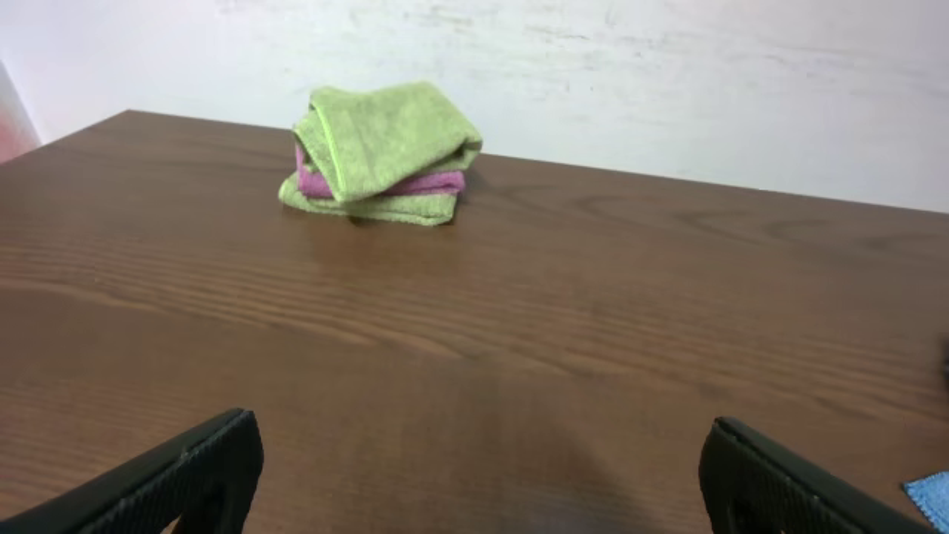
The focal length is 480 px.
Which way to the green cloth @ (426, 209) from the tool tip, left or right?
left
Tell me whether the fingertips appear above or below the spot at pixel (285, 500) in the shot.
above
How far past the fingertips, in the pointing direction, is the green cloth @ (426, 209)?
36.6 cm
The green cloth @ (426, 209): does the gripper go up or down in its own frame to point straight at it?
down
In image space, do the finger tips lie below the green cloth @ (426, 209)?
yes
